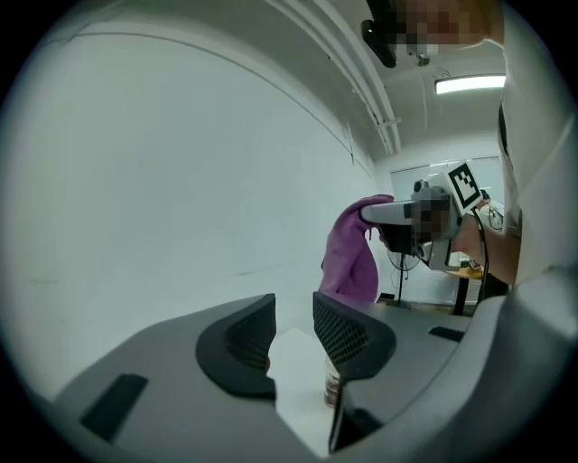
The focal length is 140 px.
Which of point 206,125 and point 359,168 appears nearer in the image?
point 206,125

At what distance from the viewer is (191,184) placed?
0.375 metres

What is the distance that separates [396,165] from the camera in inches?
81.35

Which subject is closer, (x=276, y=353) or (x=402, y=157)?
(x=276, y=353)

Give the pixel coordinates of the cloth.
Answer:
(354, 258)

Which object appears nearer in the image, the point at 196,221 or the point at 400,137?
the point at 196,221

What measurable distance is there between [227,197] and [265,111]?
524mm

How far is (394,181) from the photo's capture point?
212.4 cm

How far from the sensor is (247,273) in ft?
1.674

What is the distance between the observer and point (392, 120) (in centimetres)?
126.3

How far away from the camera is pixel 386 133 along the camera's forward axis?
159.5 cm

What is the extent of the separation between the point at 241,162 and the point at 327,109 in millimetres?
1364

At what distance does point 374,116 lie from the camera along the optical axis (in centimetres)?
128.4

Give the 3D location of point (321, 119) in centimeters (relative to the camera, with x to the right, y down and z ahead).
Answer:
(26.1, -93.6, 95.8)

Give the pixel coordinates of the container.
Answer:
[333, 386]

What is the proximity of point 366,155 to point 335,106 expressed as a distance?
3.355 feet

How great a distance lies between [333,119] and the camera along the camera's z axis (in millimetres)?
1240

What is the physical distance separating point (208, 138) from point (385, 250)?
2673 mm

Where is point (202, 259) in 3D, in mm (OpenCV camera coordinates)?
(-286, 98, 397)
